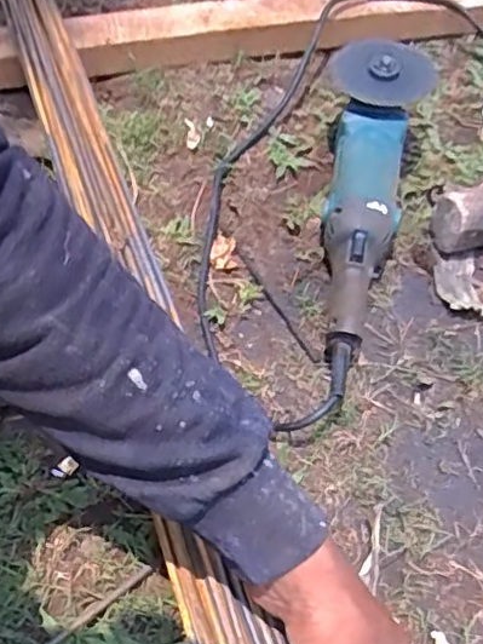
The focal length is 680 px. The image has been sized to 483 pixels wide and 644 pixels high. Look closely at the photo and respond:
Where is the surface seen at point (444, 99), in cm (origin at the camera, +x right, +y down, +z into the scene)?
(21.6, -22.5, 82.3)

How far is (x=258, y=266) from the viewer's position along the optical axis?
2.148ft

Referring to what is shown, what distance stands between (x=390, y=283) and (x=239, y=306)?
0.143 m

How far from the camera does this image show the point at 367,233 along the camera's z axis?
61.3 cm

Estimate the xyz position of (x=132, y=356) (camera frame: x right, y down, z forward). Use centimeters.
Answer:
(-5.0, 1.8, 31.0)

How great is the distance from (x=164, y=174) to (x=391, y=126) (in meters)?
0.224

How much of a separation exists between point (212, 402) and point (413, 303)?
0.363 m

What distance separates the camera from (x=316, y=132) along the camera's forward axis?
77.3 centimetres

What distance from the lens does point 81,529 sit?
474 millimetres

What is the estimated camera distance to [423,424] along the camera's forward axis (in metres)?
0.556

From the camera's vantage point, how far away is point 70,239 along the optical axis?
11.96 inches

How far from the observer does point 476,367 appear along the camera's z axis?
58.7cm

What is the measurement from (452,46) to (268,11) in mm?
212

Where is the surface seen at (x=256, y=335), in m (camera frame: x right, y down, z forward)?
(0.011, 0.018, 0.612)

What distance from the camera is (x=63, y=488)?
502 mm

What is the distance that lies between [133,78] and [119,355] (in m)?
0.578

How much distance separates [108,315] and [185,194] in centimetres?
43.0

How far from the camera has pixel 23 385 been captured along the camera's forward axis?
1.005ft
